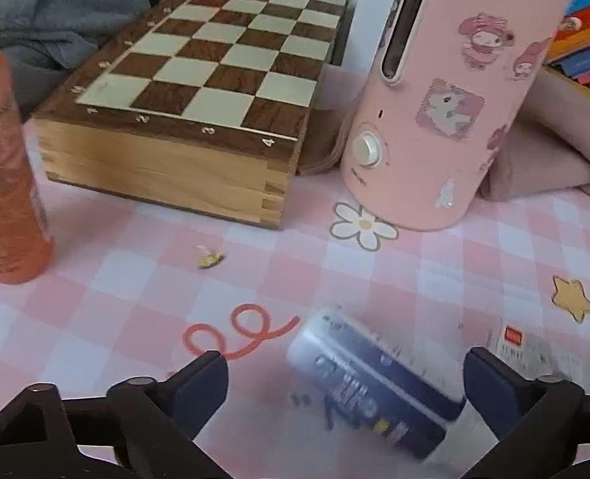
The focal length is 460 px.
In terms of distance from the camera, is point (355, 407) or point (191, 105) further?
point (191, 105)

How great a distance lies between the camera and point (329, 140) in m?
0.288

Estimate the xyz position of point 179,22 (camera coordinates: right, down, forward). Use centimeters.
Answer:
(-8.7, -15.5, 29.7)

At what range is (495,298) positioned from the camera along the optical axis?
237 millimetres

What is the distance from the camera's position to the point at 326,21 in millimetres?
327

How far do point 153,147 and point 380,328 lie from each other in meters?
0.141

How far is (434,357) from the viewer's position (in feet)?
0.679

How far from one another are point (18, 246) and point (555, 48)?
472 millimetres

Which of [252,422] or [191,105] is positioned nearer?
[252,422]

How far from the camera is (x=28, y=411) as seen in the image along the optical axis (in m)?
0.082

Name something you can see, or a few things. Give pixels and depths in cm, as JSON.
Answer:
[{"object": "varnished wood chessboard box", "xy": [200, 117], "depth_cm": 22.1}, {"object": "glossy pink plastic canister", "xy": [446, 80], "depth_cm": 19.1}]

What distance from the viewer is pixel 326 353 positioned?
169 mm

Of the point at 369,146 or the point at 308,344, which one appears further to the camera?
the point at 369,146

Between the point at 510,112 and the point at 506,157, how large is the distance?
0.087 meters

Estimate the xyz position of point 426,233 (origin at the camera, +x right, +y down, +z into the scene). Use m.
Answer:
(0.076, -0.004, 0.261)

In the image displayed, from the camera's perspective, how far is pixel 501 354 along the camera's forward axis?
195 mm

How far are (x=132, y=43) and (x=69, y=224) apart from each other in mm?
127

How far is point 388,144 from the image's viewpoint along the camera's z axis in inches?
9.03
